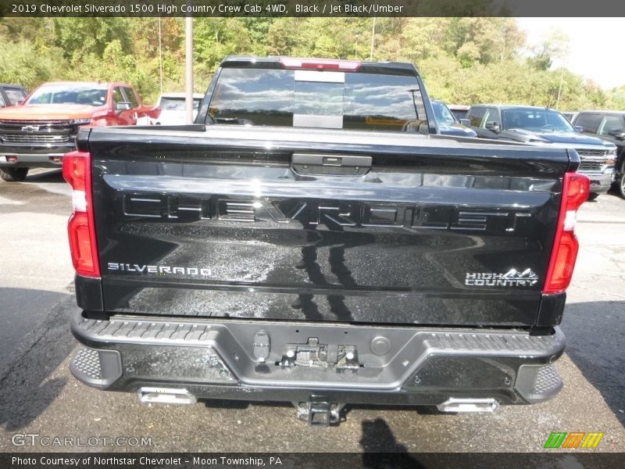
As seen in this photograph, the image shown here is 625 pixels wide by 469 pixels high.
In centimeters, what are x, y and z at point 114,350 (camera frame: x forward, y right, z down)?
(221, -87, 51)

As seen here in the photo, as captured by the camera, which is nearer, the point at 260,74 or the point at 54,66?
the point at 260,74

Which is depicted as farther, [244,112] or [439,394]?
[244,112]

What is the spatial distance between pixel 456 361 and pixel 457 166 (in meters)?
0.86

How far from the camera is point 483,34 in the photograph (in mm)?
59219

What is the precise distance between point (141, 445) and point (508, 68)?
52598 millimetres

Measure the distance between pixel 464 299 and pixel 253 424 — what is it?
156 centimetres

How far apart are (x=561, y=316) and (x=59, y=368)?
332cm

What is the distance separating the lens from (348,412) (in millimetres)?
3199

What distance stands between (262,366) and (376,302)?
1.98 feet

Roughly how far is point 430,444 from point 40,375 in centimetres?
269

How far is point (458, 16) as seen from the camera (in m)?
61.1

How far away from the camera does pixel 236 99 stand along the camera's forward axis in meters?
3.99

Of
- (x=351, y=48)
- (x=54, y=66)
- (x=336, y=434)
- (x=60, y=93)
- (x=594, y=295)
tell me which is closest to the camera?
(x=336, y=434)

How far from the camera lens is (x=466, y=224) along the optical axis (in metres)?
2.20

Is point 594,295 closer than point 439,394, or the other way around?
point 439,394

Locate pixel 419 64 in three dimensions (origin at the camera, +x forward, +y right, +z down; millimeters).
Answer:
(52750, 11251, -17927)

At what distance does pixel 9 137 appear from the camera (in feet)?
33.2

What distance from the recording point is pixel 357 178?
2189mm

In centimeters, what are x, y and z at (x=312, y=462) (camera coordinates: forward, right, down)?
(275, 0, 125)

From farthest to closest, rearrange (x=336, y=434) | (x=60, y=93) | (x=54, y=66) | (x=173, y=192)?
(x=54, y=66)
(x=60, y=93)
(x=336, y=434)
(x=173, y=192)

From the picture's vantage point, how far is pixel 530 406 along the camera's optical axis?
11.2 feet

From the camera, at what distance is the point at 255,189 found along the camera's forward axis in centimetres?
214
